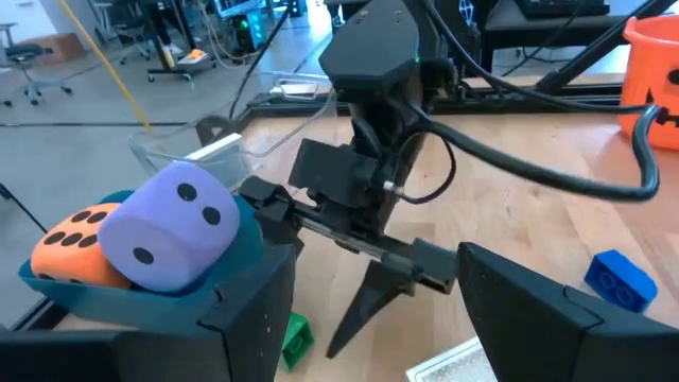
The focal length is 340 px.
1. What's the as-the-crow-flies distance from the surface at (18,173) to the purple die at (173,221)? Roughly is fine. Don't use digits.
Three hundred twenty-six centimetres.
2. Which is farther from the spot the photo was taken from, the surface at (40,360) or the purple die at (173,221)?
The purple die at (173,221).
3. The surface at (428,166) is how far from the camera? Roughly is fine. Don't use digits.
Forty-seven centimetres.
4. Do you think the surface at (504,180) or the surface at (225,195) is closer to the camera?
The surface at (225,195).
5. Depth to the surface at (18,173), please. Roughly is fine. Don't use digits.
Two hundred fifty-five centimetres.
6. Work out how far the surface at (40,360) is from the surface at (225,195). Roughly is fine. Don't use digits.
Twenty-seven centimetres.
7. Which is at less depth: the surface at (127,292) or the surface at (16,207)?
The surface at (127,292).
